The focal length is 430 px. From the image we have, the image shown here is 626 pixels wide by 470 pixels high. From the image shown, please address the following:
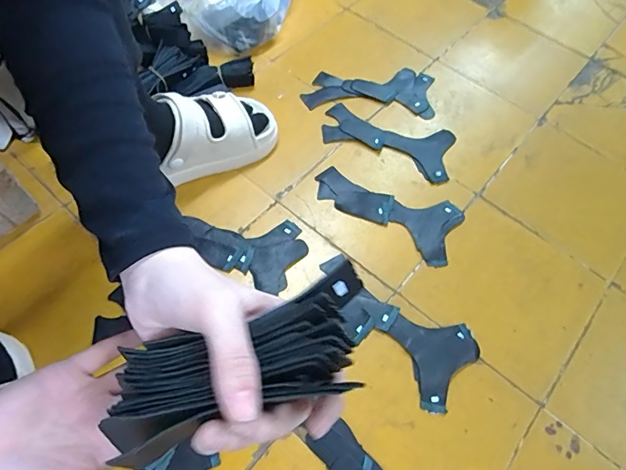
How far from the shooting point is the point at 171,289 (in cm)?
22.5

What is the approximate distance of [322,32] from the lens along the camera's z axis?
786 mm

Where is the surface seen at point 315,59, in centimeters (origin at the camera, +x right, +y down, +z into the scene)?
(0.3, -30.2, 74.5)

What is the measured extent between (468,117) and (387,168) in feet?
0.560

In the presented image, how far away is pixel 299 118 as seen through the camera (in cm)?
67.7

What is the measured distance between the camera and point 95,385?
28.5 centimetres

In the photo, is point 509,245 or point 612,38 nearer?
point 509,245

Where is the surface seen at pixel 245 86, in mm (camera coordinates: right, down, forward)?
(-107, -235, 687)

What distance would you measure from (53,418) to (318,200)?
0.409m

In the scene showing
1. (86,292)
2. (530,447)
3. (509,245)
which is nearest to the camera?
(530,447)

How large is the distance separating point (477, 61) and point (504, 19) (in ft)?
0.406

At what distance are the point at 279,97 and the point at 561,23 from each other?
21.66 inches

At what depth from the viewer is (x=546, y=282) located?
21.79 inches

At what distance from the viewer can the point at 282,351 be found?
209mm

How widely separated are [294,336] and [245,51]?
633mm

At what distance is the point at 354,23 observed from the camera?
31.00 inches

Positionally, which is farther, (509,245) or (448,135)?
(448,135)

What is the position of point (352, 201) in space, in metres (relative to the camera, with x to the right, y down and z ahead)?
(0.054, -0.046, 0.597)

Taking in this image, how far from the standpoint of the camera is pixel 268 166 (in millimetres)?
630

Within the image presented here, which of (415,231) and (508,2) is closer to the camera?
(415,231)

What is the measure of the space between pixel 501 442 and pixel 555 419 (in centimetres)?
6.9

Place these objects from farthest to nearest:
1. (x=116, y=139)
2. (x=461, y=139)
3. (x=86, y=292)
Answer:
(x=461, y=139) > (x=86, y=292) > (x=116, y=139)

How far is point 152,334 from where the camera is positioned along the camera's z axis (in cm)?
25.0
